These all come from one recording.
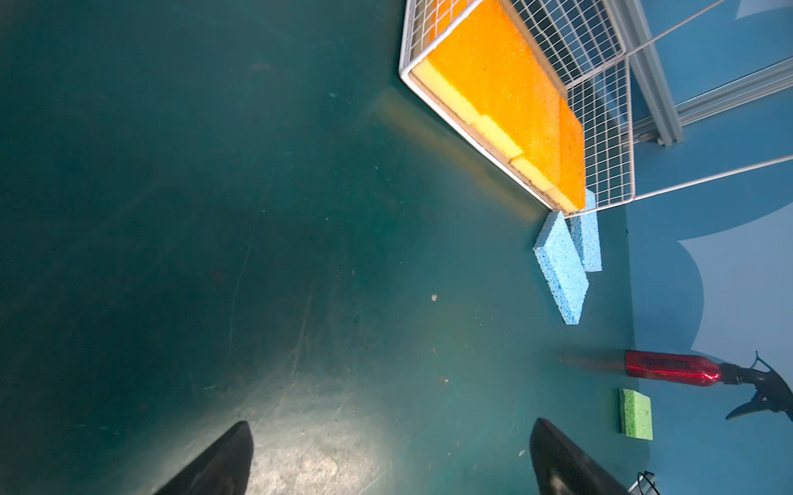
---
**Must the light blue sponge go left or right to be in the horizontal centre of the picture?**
left

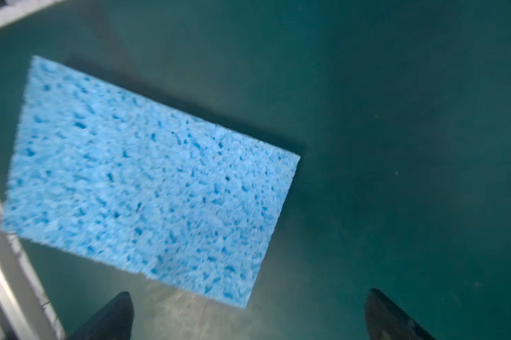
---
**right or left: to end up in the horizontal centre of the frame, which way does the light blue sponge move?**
right

